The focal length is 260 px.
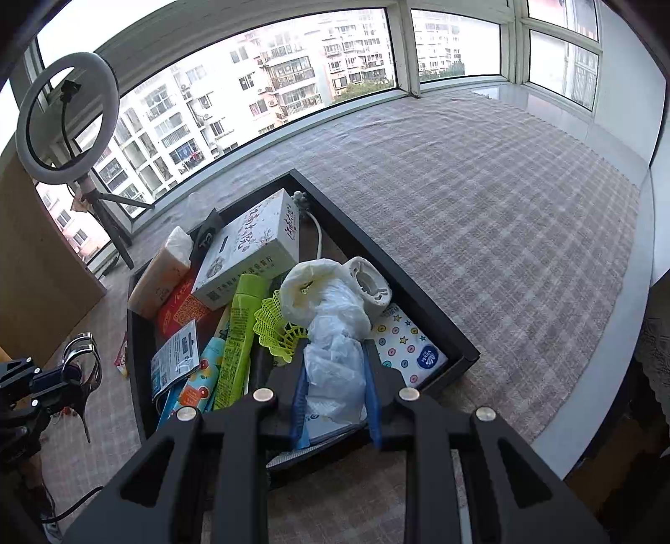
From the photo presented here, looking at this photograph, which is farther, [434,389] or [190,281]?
[190,281]

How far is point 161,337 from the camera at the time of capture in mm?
287

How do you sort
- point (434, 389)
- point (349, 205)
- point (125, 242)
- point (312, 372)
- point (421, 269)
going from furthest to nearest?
point (125, 242) > point (349, 205) > point (421, 269) > point (434, 389) > point (312, 372)

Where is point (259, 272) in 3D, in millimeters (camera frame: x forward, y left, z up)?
(232, 71, 6)

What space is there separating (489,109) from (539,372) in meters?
0.710

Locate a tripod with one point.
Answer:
(63, 121)

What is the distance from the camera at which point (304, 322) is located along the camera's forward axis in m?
0.135

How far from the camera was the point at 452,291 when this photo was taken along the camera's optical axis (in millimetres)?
254

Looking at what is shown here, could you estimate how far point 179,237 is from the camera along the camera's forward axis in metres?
0.299

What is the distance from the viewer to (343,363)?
0.103 meters

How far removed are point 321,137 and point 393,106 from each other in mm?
245

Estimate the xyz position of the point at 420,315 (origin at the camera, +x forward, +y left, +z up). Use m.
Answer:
(0.205, -0.070, -0.030)

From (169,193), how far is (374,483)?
675 mm

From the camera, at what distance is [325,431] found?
0.531 feet

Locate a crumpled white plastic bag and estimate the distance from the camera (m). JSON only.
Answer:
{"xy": [331, 318], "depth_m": 0.121}

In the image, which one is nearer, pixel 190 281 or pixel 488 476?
pixel 488 476

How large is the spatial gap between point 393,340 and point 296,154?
0.445 metres

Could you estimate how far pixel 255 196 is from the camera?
35.6 centimetres

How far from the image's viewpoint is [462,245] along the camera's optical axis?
0.284 m
